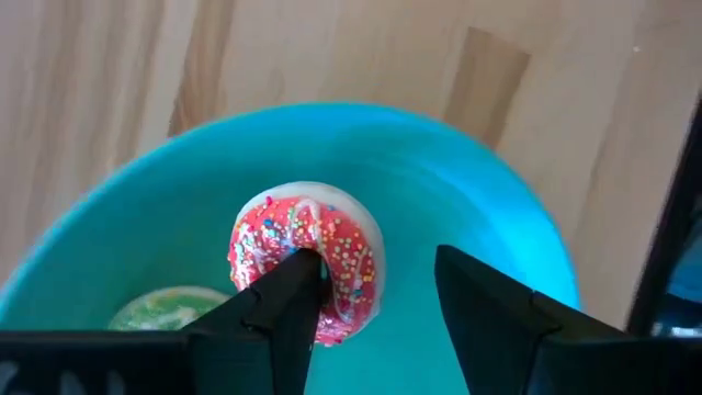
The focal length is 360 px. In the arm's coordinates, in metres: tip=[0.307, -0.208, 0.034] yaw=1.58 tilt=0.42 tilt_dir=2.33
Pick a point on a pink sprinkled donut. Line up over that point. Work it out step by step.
Pink sprinkled donut: pixel (349, 255)
Spot straight below the gripper: (386, 263)
Gap right in the image: about -0.014 m
Gap up in the image: about 0.005 m
Image right, in the arm's axes = (cos(yaw), sin(yaw)) = (cos(1.58), sin(1.58)) = (-0.009, 1.000)
Image up, in the arm's axes = (-sin(yaw), cos(yaw)) = (-1.000, -0.009)
Move = gap right * image right + gap up * image up = -0.014 * (-0.009, 1.000) + 0.005 * (-1.000, -0.009) = (-0.005, -0.014) m
Goal = tip + move = (0.307, -0.208) + (-0.005, -0.014) = (0.302, -0.222) m
Length of the move = sqrt((-0.005)^2 + (-0.014)^2) = 0.015 m
Lined up before moving (within 0.02 m)? 0.015 < 0.02, so yes
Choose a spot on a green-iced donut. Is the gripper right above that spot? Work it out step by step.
Green-iced donut: pixel (168, 307)
Spot straight below the gripper: (386, 263)
Gap right in the image: about -0.063 m
Gap up in the image: about -0.011 m
Image right, in the arm's axes = (cos(yaw), sin(yaw)) = (cos(1.58), sin(1.58)) = (-0.009, 1.000)
Image up, in the arm's axes = (-sin(yaw), cos(yaw)) = (-1.000, -0.009)
Move = gap right * image right + gap up * image up = -0.063 * (-0.009, 1.000) + (-0.011) * (-1.000, -0.009) = (0.012, -0.063) m
Goal = tip + move = (0.307, -0.208) + (0.012, -0.063) = (0.319, -0.271) m
Length of the move = sqrt(0.012^2 + (-0.063)^2) = 0.064 m
Lined up (within 0.02 m)? 0.064 >= 0.02, so no
